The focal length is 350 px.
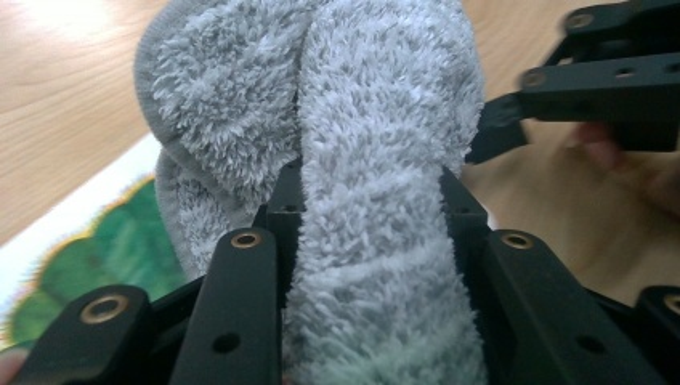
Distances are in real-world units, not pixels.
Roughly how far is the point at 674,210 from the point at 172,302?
186 millimetres

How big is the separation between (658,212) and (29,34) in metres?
0.300

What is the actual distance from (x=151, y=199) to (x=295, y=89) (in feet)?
0.213

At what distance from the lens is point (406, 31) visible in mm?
85

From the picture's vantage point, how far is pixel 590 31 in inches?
4.32

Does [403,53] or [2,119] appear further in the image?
[2,119]

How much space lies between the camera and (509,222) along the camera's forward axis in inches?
5.54

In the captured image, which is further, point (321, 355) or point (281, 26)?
point (281, 26)

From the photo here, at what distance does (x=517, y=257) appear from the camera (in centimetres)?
6.6

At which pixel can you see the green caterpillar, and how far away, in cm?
(89, 241), 11.4 cm

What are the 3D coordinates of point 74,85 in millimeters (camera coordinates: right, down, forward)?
(-122, -49, 159)

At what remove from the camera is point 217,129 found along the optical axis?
0.314 ft

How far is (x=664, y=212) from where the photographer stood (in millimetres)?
145

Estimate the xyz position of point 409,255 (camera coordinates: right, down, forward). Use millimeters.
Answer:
(13, 12, 66)

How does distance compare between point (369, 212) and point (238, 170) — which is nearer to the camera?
point (369, 212)

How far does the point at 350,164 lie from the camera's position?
0.075 metres

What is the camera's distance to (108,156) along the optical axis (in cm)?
14.5

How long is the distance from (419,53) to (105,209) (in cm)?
11.4
